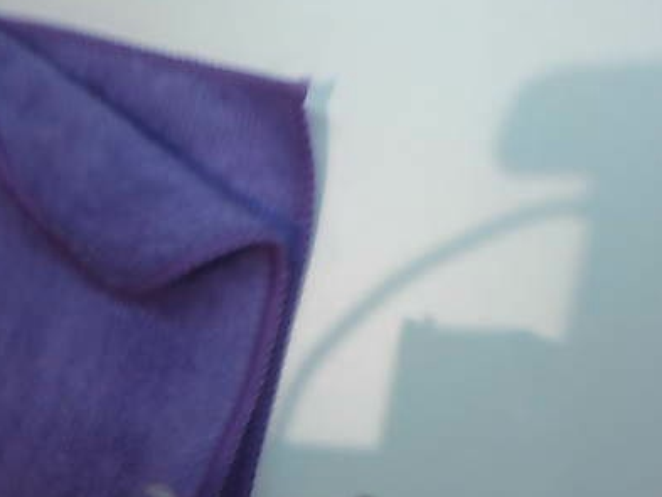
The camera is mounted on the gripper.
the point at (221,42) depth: 21.5 cm.
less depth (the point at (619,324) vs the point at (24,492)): The point at (619,324).
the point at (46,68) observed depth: 22.6 cm.
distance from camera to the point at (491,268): 19.6 cm.
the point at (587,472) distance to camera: 18.9 cm.
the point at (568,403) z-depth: 19.1 cm.
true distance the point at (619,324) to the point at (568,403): 2.3 cm.
